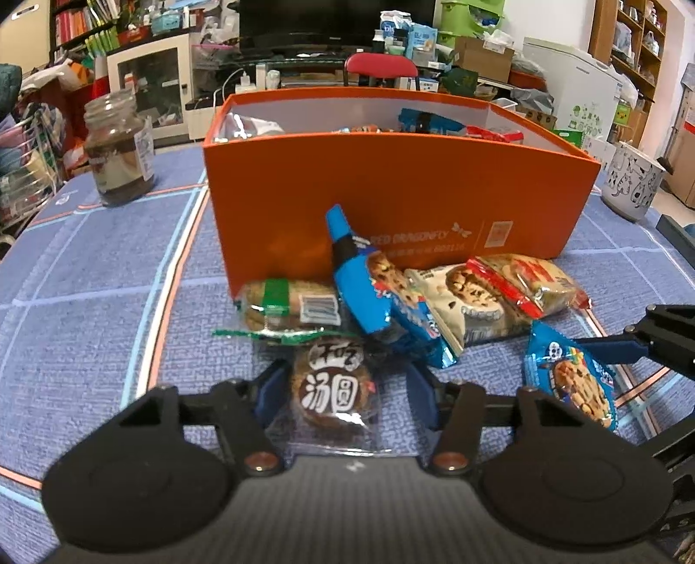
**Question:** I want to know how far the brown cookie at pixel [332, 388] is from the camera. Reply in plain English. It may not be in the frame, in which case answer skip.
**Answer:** Around 133 mm.

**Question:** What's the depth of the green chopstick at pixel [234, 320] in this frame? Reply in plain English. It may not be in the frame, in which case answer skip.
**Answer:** skip

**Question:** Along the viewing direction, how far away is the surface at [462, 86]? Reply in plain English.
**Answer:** Approximately 1256 mm.

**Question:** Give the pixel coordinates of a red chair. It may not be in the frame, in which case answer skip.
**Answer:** [380, 67]

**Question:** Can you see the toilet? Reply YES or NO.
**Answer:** NO.

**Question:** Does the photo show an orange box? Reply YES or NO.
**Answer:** YES.

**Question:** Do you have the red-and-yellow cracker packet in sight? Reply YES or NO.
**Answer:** YES.

